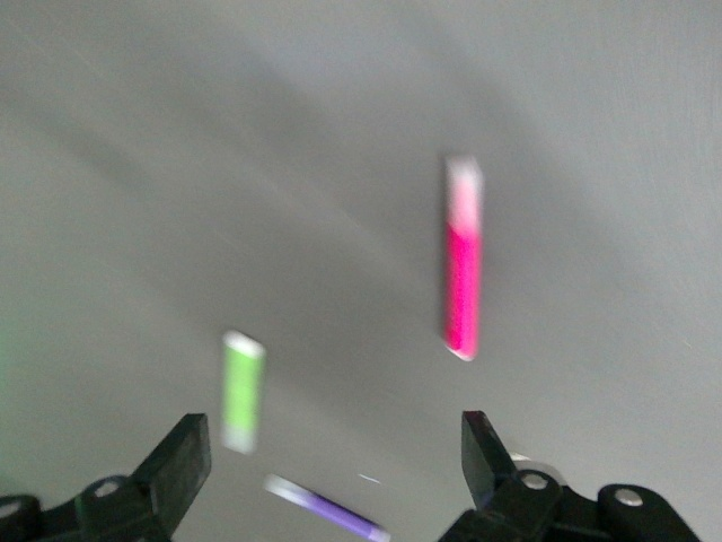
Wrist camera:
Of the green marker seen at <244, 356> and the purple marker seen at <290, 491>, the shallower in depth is the green marker.
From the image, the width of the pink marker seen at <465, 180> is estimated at 2.1 centimetres.
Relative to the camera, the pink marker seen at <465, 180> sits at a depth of 23.9 centimetres.
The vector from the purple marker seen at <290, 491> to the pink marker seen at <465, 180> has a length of 35.8 centimetres.
